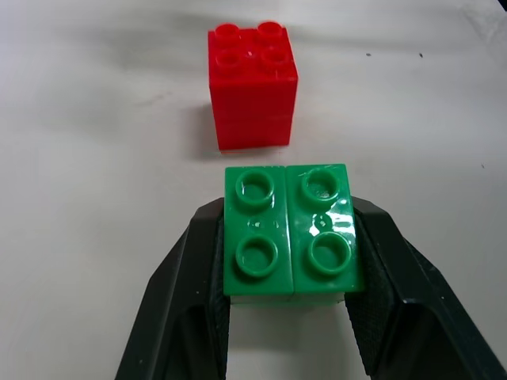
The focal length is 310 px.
Prompt: How far does the camera sit from the green block at <257, 269>? Round it.
Response: 0.07m.

Prompt: Could you tell me how long the green block at <257, 269> is in the real world? Round it.
Response: It's about 0.03m long.

